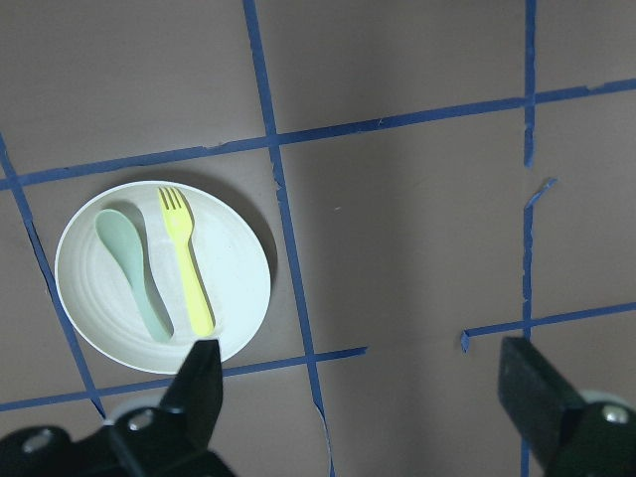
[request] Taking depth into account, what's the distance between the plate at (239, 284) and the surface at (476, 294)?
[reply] 24.5 cm.
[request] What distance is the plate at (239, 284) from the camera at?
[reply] 46.2 cm.
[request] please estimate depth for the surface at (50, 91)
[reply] 39.7 cm.
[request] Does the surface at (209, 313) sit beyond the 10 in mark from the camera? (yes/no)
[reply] Yes.
